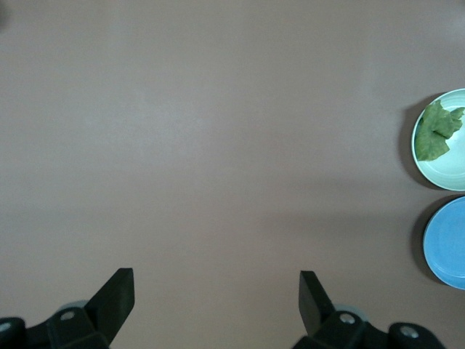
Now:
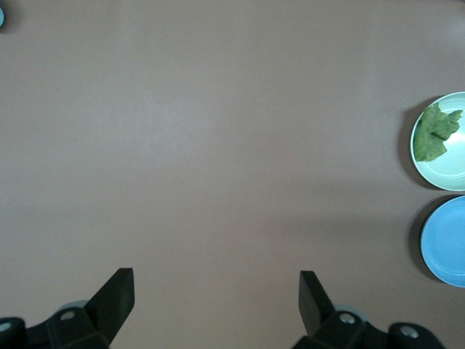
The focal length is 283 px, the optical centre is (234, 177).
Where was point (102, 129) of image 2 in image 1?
[94, 132]
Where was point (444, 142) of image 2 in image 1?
[446, 141]
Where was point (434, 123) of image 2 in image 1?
[435, 121]
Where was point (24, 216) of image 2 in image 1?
[15, 222]
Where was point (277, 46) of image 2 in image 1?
[273, 44]
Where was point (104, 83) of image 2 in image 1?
[95, 84]
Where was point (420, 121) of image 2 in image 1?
[421, 119]
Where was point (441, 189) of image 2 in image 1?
[443, 189]
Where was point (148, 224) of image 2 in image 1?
[143, 228]
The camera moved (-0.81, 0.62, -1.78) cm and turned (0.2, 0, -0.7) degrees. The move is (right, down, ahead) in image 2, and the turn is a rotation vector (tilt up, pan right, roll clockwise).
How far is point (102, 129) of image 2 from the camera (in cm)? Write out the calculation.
In image 1: (94, 132)
Lens distortion: small
Corrected for the turn = (94, 132) rotated by (-0.2, 0, 0.7) degrees = (95, 131)
Shift in x = 95 - 102 = -7 px, too small to triangulate
Depth by eye ≈ 61.0 cm
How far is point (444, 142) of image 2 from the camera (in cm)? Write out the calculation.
In image 1: (446, 141)
Lens distortion: small
Corrected for the turn = (446, 141) rotated by (-0.2, 0, 0.7) degrees = (446, 145)
Shift in y = 145 - 142 = 3 px, too small to triangulate
Depth by eye ≈ 57.4 cm
